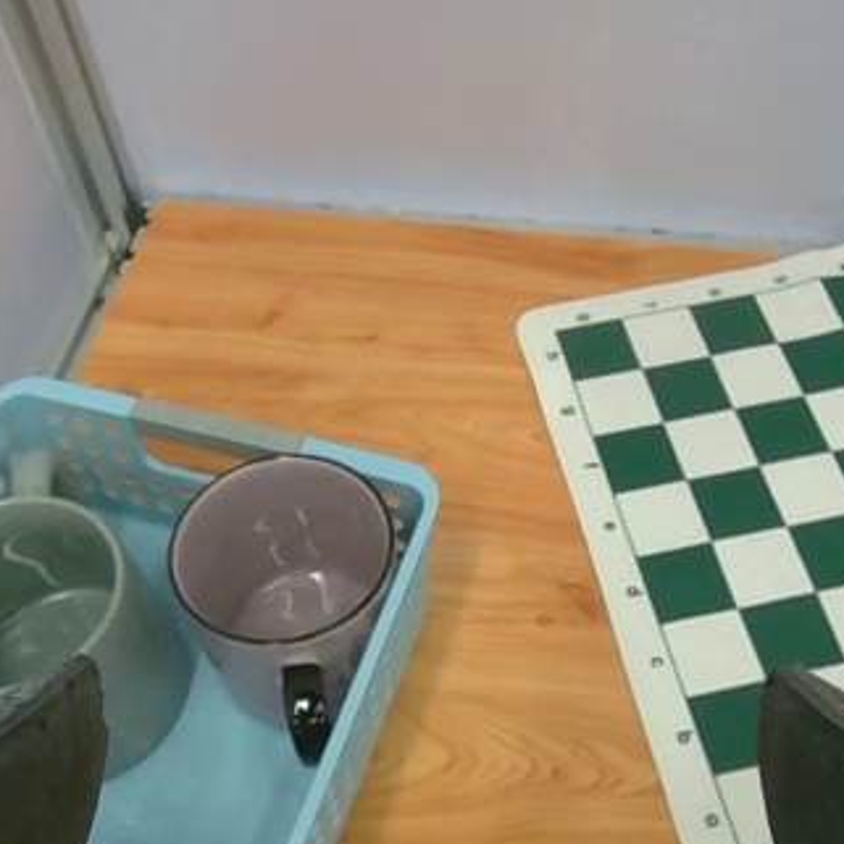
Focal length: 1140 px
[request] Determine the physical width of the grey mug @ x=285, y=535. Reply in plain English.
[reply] I'd estimate 3.4 inches.
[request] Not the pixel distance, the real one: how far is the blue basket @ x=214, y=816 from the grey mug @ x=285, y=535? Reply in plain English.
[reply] approx 4.8 inches
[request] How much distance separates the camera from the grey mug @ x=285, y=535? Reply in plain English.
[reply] Roughly 19.2 inches from the viewpoint.
